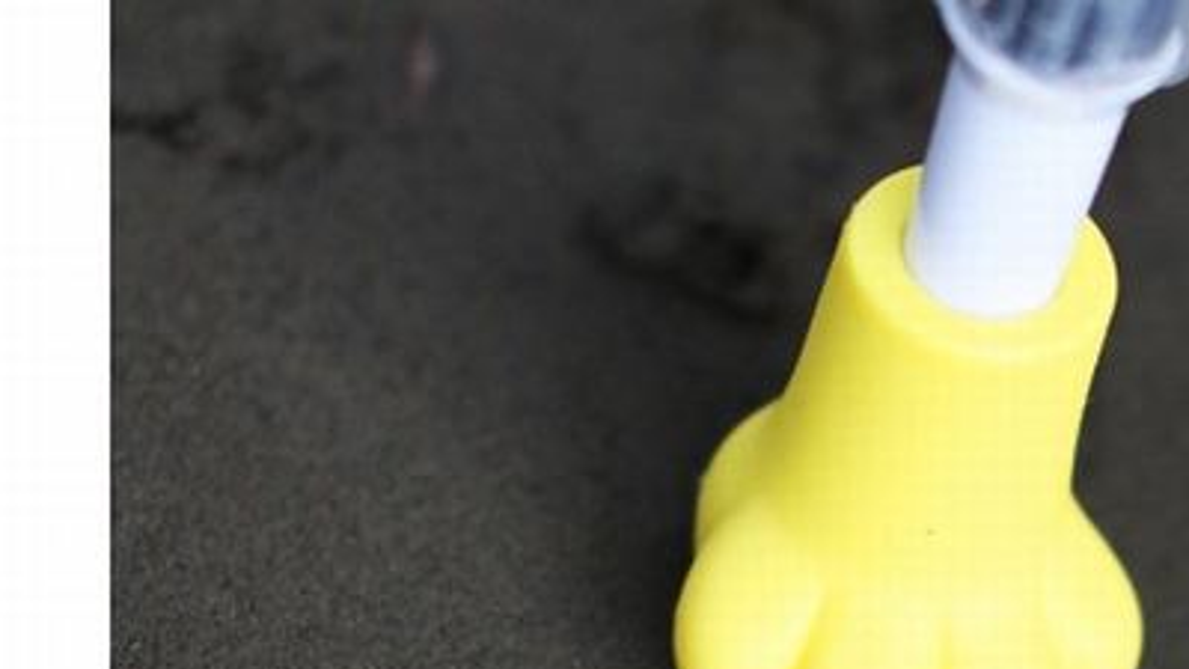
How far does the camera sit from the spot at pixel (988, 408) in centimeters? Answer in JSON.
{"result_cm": 29.1}
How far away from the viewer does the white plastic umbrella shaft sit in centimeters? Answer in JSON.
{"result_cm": 28.0}
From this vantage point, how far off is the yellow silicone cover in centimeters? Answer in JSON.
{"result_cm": 30.0}
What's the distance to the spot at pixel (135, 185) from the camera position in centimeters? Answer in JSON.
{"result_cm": 34.4}
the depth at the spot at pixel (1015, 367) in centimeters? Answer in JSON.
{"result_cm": 28.8}
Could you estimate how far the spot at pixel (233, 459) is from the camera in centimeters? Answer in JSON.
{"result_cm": 32.5}
